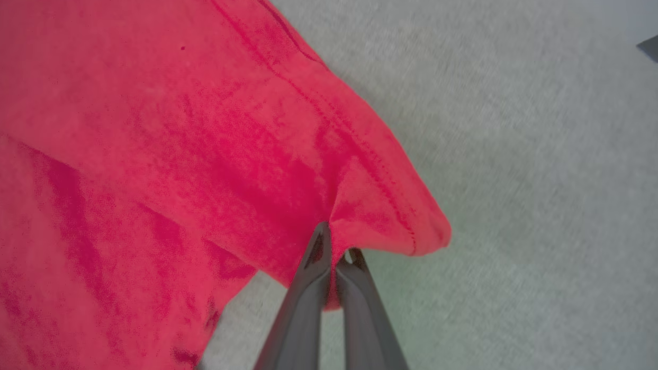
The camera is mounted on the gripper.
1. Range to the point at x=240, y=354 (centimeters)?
About 13 centimeters from the camera.
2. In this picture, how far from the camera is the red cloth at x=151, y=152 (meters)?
I'd say 0.12 meters.
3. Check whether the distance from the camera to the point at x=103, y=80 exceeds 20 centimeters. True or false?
False.
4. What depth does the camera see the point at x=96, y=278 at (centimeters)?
I'd say 13 centimeters.
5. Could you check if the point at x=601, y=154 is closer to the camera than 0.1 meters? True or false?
False.
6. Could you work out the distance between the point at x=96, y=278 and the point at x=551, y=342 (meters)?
Straight line: 0.25 meters.
